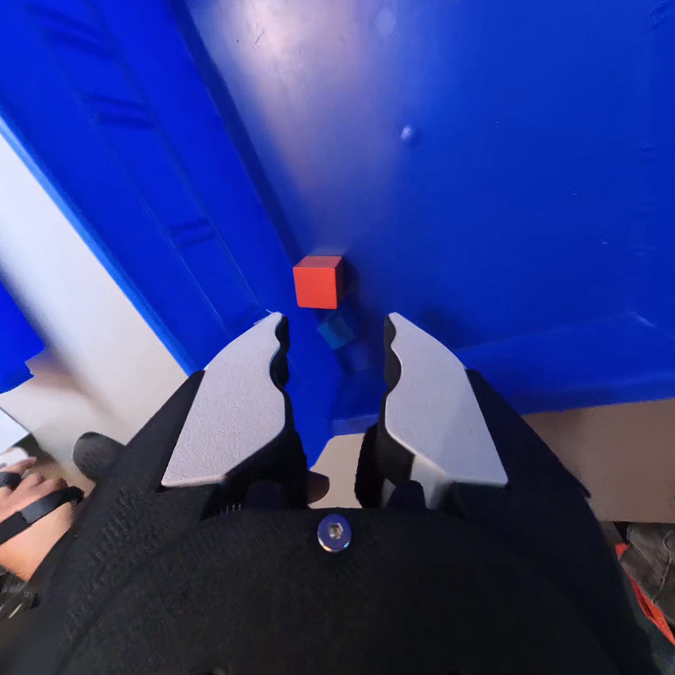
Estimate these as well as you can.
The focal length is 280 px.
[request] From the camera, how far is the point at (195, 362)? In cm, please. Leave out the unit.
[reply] 11.5
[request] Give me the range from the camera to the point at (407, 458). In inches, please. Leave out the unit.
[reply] 2.7
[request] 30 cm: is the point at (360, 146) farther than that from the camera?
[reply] no
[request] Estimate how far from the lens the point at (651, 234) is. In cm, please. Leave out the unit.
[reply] 13.7
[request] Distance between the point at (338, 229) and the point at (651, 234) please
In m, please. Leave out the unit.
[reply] 0.157
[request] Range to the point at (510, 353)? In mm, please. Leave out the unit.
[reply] 177
